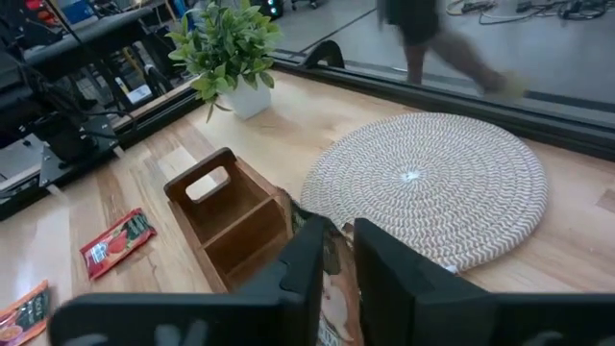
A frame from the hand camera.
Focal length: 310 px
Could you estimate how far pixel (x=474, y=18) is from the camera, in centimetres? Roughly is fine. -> The depth is 256 cm.
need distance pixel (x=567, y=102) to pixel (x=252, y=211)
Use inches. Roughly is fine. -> Looks like 74 in.
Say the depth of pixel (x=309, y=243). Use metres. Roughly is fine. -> Around 0.08 m.
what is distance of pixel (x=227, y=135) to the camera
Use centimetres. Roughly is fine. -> 46 cm from the camera.
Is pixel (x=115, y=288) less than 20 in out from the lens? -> yes
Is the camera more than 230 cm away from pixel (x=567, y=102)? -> no
